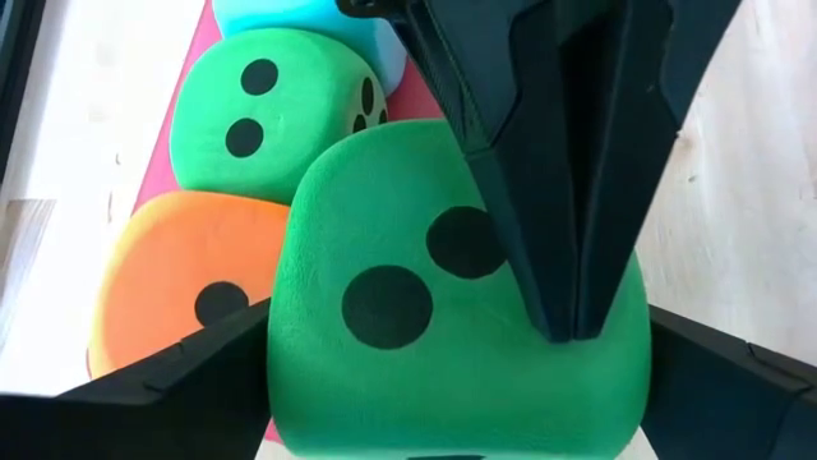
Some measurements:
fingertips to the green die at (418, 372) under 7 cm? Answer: yes
